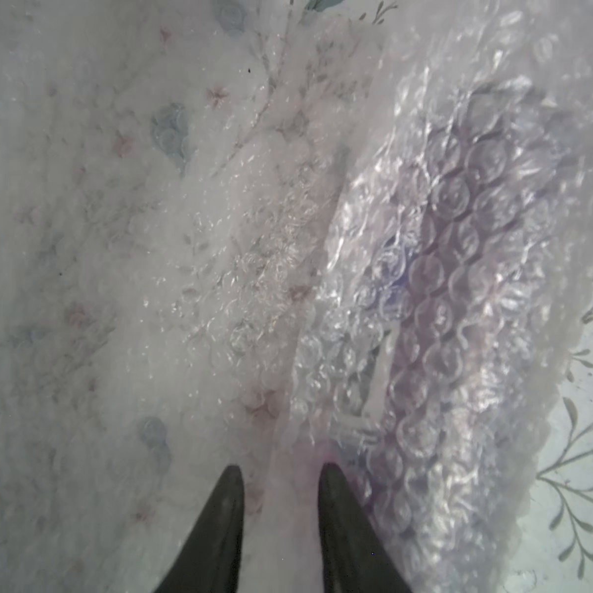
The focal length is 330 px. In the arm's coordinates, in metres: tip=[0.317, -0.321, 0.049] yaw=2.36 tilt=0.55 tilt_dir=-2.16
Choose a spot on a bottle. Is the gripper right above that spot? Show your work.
Bottle: pixel (452, 308)
Spot straight below the gripper: (298, 436)
Offset right in the picture ≈ 0.047 m
Offset up in the picture ≈ 0.046 m
Picture right, in the arm's axes = (cos(yaw), sin(yaw)) = (cos(2.36), sin(2.36)) = (-0.710, 0.704)
Picture up, in the arm's axes = (-sin(yaw), cos(yaw)) = (-0.704, -0.710)
Move = offset right * picture right + offset up * picture up = 0.047 * (-0.710, 0.704) + 0.046 * (-0.704, -0.710) = (-0.066, 0.000) m
Target = tip + move = (0.317, -0.321) + (-0.066, 0.000) = (0.251, -0.321) m
Distance to move = sqrt((-0.066)^2 + 0.000^2) = 0.066 m
Lined up (within 0.02 m)? 0.066 >= 0.02, so no
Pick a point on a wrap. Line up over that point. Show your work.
Wrap: pixel (193, 257)
Spot straight below the gripper: (298, 436)
Offset right in the picture ≈ -0.044 m
Offset up in the picture ≈ 0.068 m
Picture right, in the arm's axes = (cos(yaw), sin(yaw)) = (cos(2.36), sin(2.36)) = (-0.710, 0.704)
Picture up, in the arm's axes = (-sin(yaw), cos(yaw)) = (-0.704, -0.710)
Move = offset right * picture right + offset up * picture up = -0.044 * (-0.710, 0.704) + 0.068 * (-0.704, -0.710) = (-0.017, -0.079) m
Target = tip + move = (0.317, -0.321) + (-0.017, -0.079) = (0.300, -0.400) m
Distance to move = sqrt((-0.017)^2 + (-0.079)^2) = 0.081 m
Lined up already (within 0.02 m)? 0.081 >= 0.02, so no
